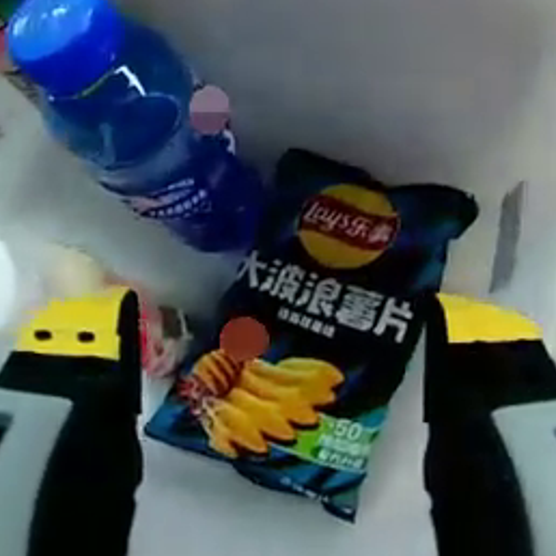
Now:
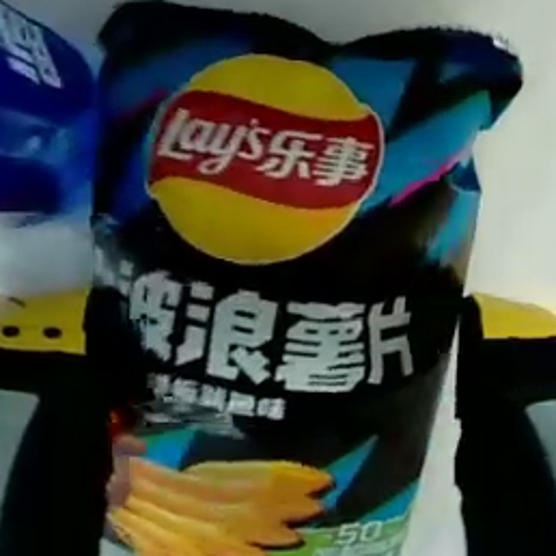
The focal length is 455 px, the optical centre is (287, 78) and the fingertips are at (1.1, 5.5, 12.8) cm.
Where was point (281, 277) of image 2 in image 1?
[345, 274]
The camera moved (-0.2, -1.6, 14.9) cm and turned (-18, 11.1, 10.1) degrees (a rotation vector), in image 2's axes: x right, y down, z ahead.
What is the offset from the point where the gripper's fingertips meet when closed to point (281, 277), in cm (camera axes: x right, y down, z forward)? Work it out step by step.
Same point in image 1: (345, 274)
Lens distortion: too large to triangulate
Depth ≈ 8.6 cm
Right of the camera ≈ -0.1 cm
Down from the camera ≈ 4.0 cm
Offset = (right, down, depth) - fingertips = (-0.1, 4.0, 8.6) - (1.1, 5.5, 12.8) = (-1.2, -1.5, -4.2) cm
Between the fingers? maybe
